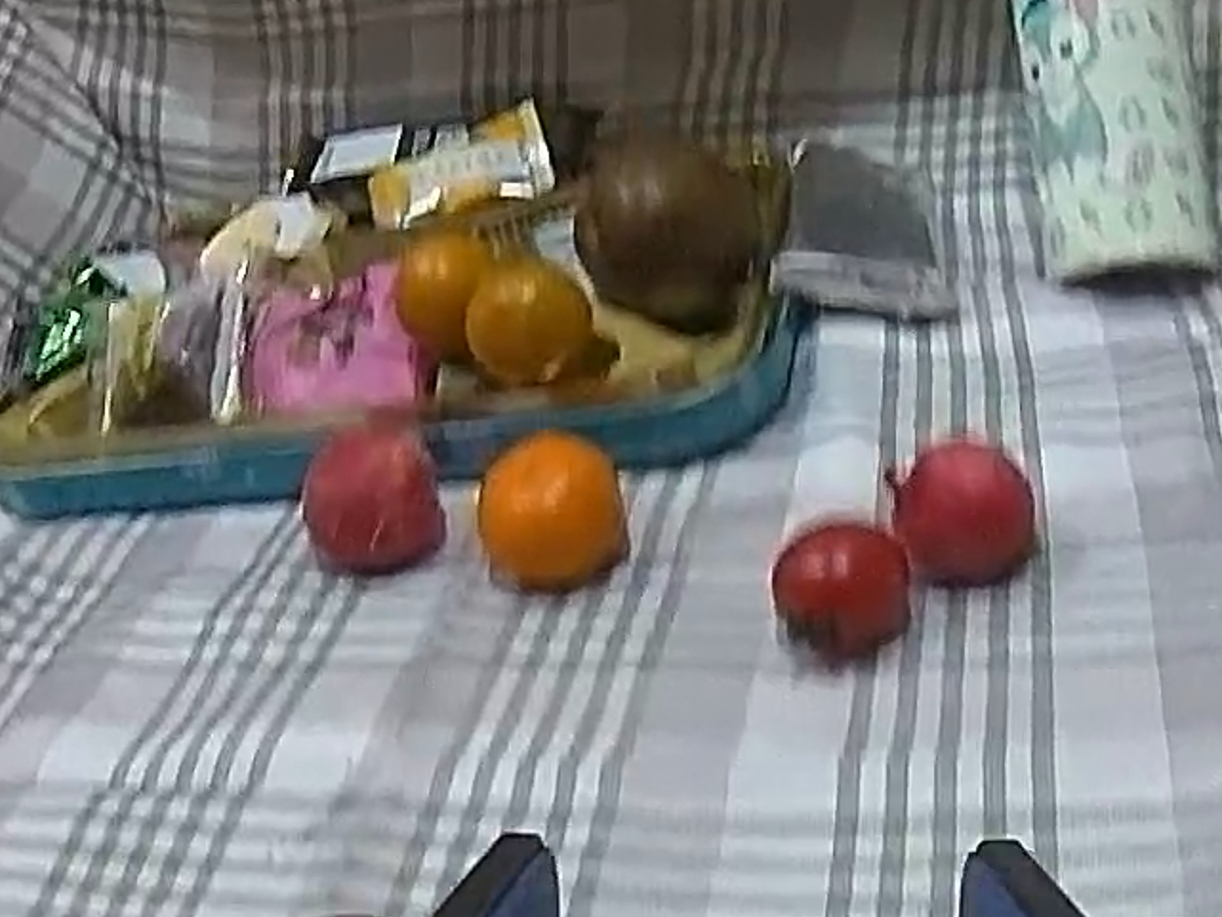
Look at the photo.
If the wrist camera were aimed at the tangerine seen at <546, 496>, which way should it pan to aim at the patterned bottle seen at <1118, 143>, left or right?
right
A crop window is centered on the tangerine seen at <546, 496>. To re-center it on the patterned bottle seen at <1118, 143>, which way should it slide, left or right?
right
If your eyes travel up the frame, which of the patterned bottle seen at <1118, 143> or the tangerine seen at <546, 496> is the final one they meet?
the patterned bottle
